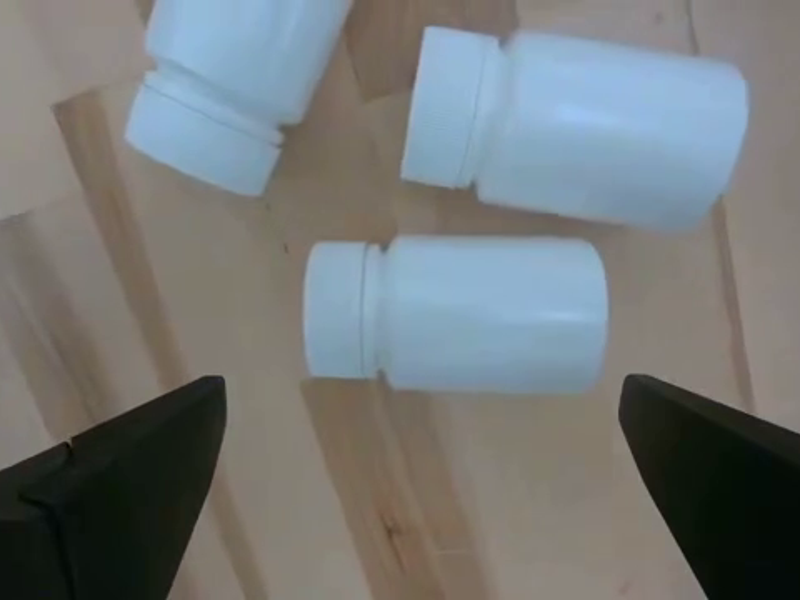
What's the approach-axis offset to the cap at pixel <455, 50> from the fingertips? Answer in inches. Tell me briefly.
It's 1.2 inches.
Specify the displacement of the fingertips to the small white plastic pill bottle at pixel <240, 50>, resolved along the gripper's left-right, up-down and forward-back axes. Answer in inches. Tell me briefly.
It's 1.6 inches left, 2.6 inches up and 1.3 inches forward.
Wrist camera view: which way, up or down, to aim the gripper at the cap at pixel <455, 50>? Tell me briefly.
Head up to aim at the cap at pixel <455, 50>.
